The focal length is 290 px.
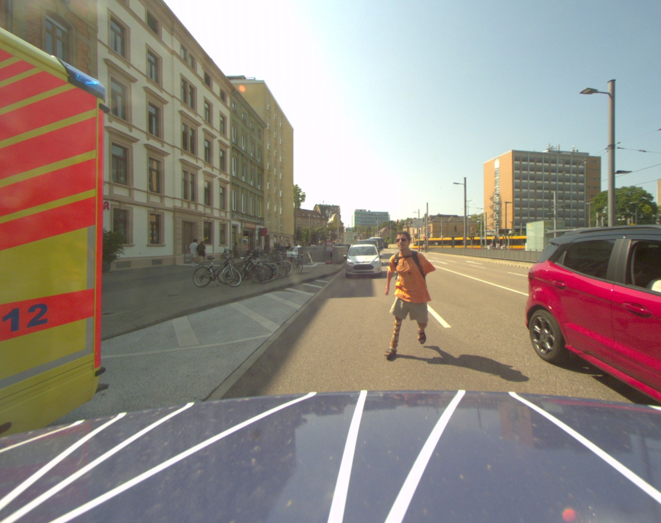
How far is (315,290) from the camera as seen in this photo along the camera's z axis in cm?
1078

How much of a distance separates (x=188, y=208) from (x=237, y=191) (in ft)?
29.5

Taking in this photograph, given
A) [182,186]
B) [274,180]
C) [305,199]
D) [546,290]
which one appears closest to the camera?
[546,290]

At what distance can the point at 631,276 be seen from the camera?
2.25 m

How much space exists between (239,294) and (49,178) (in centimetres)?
746

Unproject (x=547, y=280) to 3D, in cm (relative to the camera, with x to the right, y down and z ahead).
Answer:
(265, 24, 327)

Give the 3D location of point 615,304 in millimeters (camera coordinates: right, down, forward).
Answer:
(2428, 366, 2216)

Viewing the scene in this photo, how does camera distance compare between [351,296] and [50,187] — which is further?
[351,296]

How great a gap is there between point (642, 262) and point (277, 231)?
141 feet

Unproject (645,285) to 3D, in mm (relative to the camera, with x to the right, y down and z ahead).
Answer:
(2714, 207, 2206)

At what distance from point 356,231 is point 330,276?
157 feet

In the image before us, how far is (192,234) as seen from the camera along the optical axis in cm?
2383

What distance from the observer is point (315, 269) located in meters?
18.8

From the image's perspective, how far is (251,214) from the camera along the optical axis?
34.5 metres

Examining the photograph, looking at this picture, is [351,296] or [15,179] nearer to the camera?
[15,179]

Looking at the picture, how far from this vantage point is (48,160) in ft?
6.47

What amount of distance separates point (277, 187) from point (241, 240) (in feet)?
48.7

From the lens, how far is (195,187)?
77.2 feet

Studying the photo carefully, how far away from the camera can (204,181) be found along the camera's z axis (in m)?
25.0

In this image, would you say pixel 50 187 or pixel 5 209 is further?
pixel 50 187

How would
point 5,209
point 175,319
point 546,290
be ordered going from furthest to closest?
point 175,319, point 546,290, point 5,209

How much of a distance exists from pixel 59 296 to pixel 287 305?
20.1 ft

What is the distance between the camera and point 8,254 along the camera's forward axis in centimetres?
186
